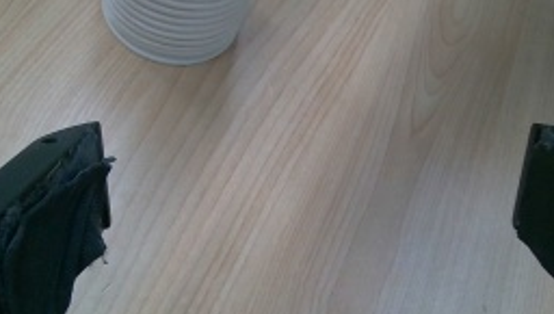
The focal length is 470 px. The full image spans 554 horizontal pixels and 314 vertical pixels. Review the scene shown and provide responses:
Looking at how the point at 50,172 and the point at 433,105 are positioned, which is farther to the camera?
the point at 433,105

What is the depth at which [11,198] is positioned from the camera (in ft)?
0.21

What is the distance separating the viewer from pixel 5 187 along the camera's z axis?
0.07 meters

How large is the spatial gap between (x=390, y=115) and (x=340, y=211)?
0.07 metres

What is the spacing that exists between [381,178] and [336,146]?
0.03 metres

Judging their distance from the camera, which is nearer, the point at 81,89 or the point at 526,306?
the point at 81,89

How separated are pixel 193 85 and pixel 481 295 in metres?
0.17

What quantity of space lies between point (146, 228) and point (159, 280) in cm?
2.2

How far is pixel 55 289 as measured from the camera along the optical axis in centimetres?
7.3

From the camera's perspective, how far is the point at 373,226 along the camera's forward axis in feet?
0.76

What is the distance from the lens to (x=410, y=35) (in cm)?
29.0

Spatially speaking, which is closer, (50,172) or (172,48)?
(50,172)

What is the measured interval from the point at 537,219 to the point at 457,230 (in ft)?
0.56

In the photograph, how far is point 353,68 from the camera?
10.47 inches

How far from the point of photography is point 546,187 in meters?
0.08

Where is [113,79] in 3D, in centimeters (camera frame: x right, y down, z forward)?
(-7.7, -3.7, 21.9)

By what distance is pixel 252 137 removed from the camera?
0.23 m

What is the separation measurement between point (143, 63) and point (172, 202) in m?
0.07

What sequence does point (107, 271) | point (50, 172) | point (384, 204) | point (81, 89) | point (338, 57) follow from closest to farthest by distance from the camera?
point (50, 172)
point (107, 271)
point (81, 89)
point (384, 204)
point (338, 57)

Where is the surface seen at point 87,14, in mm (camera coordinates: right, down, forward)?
(-94, -71, 228)

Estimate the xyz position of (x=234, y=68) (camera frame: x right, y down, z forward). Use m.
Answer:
(-0.022, -0.046, 0.242)

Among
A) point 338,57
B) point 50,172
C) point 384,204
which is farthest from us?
point 338,57

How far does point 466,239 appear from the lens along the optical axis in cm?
24.4
